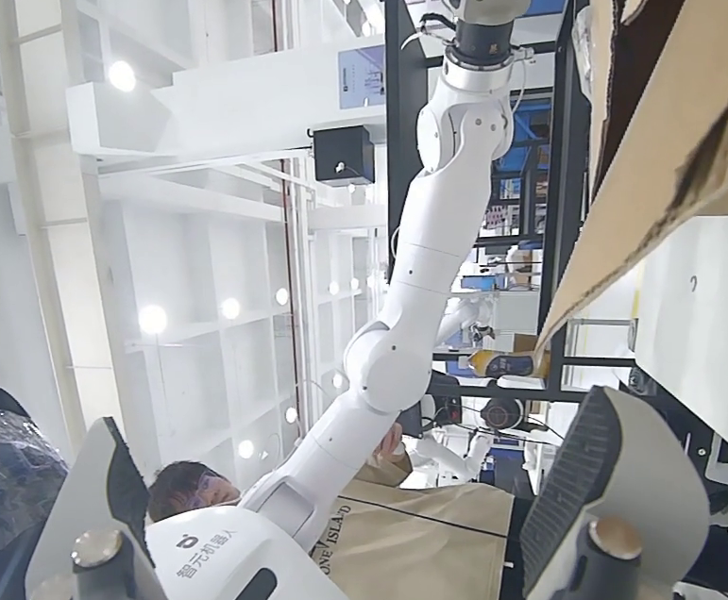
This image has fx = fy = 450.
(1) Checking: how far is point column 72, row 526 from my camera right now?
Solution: around 8.2 centimeters
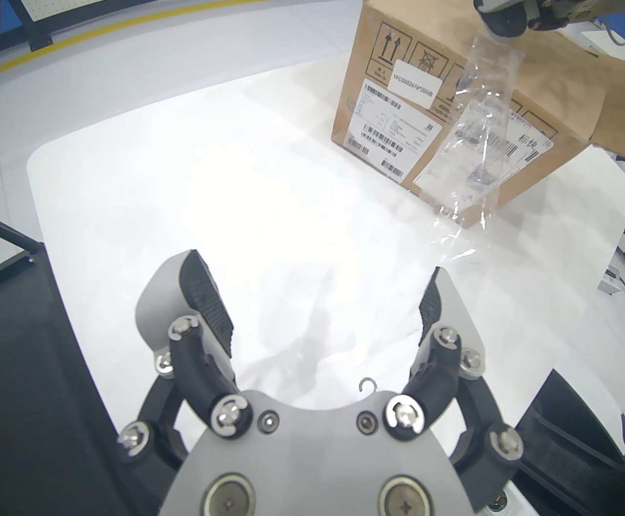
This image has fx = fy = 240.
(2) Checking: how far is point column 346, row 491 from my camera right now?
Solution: around 4.6 centimeters
